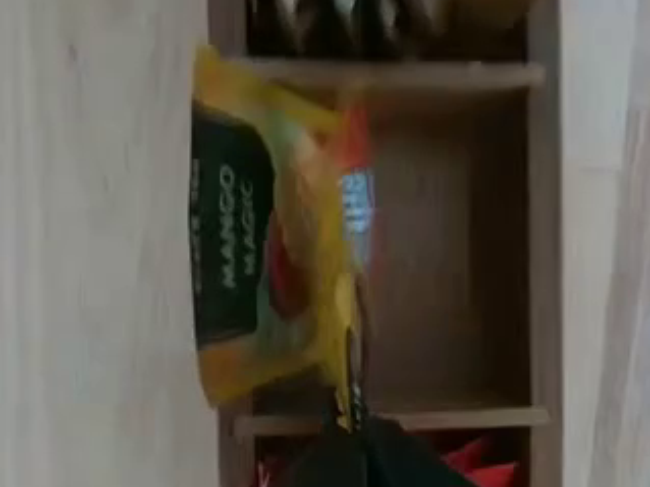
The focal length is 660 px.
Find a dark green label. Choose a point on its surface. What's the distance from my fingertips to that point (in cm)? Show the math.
Where the fingertips would meet: pixel (351, 435), depth ≈ 11.0 cm
Dark green label: pixel (233, 174), depth ≈ 11.4 cm
Ahead = object depth - fingertip depth = 11.4 - 11.0 = 0.4 cm
Right of the fingertips ≈ -2.0 cm
Down from the fingertips ≈ -4.4 cm
Distance = sqrt(ahead^2 + right^2 + down^2) = sqrt(0.4^2 + (-2.0)^2 + (-4.4)^2) = 4.8 cm
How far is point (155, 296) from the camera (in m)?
0.19
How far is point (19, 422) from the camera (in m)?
0.19
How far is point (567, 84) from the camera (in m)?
0.20
